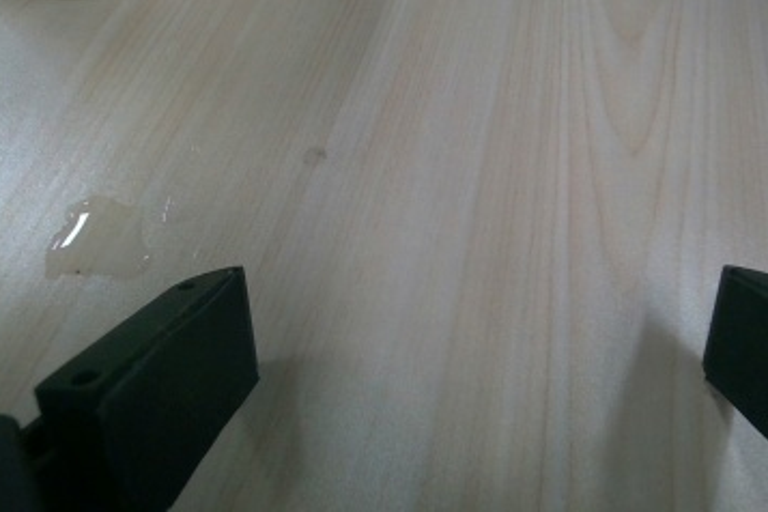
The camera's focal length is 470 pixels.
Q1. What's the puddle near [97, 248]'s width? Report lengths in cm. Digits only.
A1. 2.1

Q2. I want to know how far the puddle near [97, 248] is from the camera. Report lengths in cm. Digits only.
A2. 10.8

